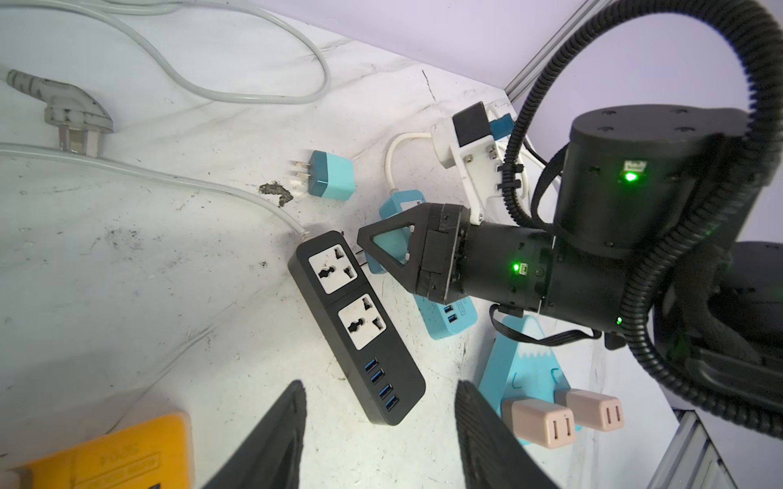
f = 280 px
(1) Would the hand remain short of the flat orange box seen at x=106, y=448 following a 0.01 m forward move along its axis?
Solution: Yes
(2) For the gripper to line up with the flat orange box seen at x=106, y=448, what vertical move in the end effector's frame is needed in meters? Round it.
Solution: Down 0.07 m
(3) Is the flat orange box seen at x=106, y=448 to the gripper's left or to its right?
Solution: Left
